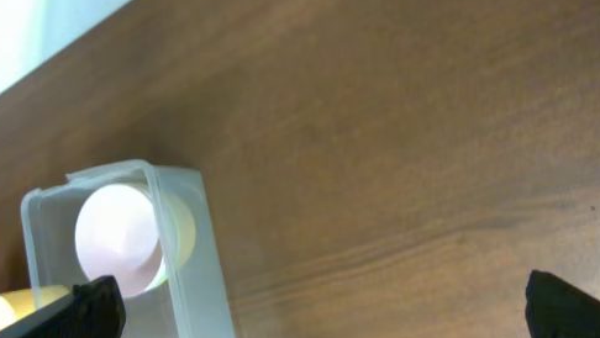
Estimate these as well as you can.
please estimate depth for the surface at 193,259
=> 44.6 cm
What's the distance to the surface at 282,116 from the camera position?
=> 44.0 cm
Let me know the depth of the surface at 110,299.
=> 9.5 cm
